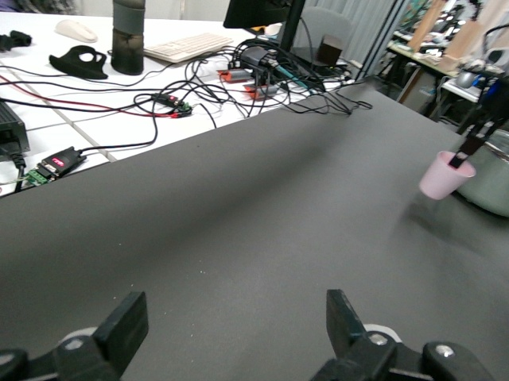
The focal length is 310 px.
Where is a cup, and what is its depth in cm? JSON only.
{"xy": [442, 178], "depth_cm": 64.4}
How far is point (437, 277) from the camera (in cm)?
53.2
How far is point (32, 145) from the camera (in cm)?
49.2
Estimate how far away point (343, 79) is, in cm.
126.2
